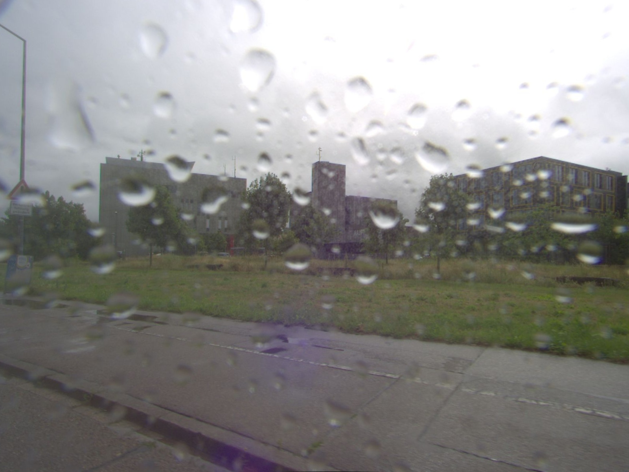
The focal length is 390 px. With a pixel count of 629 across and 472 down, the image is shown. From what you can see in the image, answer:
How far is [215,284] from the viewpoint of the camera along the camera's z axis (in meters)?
16.4

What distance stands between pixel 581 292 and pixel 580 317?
25.5 ft

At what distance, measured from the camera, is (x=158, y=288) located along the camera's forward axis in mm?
14144

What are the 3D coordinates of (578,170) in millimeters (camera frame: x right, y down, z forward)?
(43178, -10279, 61591)

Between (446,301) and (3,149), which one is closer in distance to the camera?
(446,301)

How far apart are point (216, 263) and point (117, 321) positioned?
23824mm

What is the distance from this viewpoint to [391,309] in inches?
364

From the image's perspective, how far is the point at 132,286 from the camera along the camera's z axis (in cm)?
1507

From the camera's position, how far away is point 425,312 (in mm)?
8661

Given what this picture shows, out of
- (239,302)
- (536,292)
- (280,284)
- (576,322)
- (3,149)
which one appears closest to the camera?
(576,322)

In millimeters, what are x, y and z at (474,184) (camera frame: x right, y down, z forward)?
(28802, -8869, 68619)

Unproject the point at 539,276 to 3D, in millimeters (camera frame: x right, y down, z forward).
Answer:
(11740, 2038, 19625)

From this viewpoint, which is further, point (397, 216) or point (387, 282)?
point (397, 216)

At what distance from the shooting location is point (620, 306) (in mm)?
10288

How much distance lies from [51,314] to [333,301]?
22.1 ft

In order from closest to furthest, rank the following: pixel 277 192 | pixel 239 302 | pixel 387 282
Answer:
pixel 239 302 < pixel 387 282 < pixel 277 192

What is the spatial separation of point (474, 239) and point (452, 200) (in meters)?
52.9

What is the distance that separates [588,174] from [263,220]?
205ft

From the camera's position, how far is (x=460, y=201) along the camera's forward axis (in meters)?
20.3

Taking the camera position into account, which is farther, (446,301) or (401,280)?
(401,280)

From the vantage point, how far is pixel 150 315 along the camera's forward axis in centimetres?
865

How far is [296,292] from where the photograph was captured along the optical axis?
41.4ft

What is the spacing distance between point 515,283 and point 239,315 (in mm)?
14504
